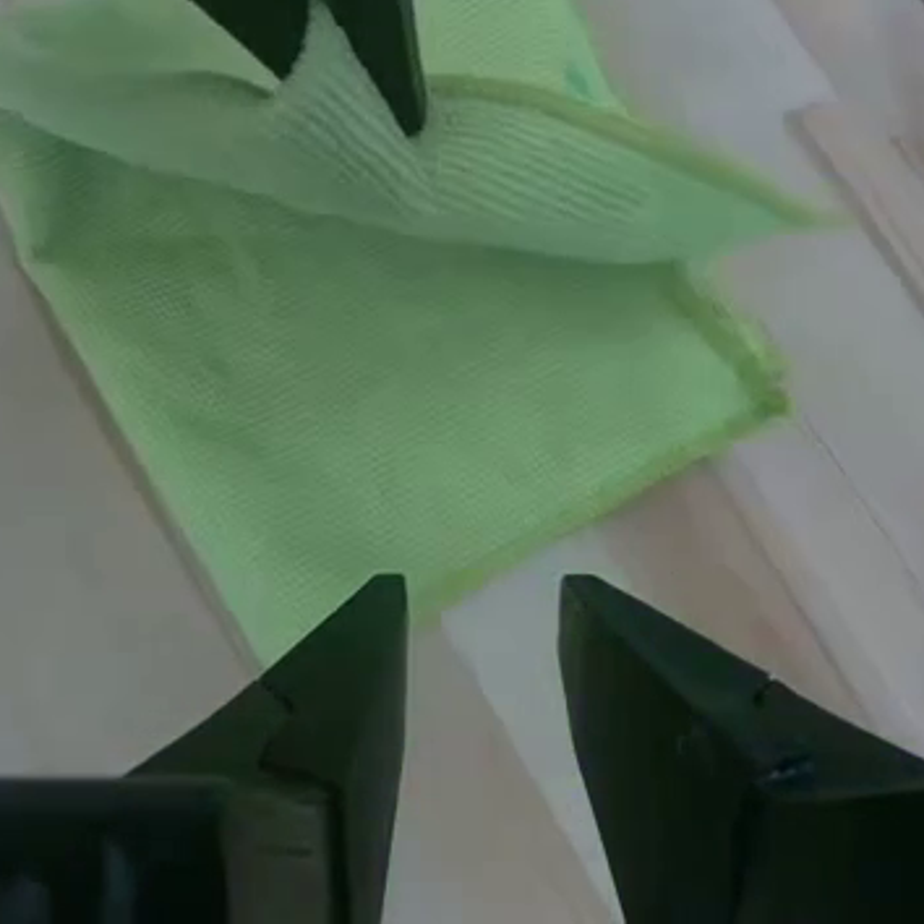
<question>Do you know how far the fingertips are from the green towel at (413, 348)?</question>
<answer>Around 4.3 in.</answer>
